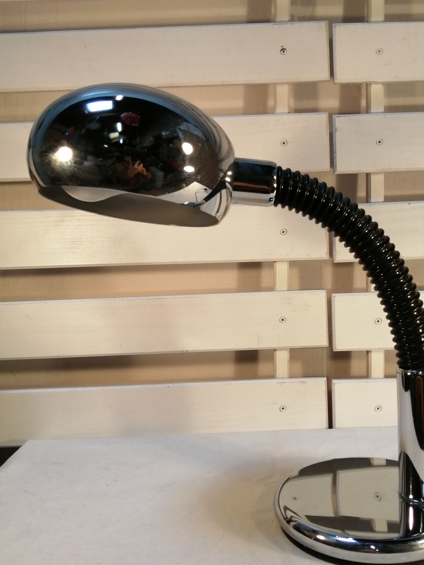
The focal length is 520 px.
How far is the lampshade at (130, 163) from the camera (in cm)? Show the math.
Edges: (29, 135), (233, 169)
True size: about 17.7 cm
Apparent size = sqrt((233 - 29)^2 + (169 - 135)^2) = 207 px
Depth = focal length * true size / apparent size = 520 * 17.7 / 207 = 44.5 cm
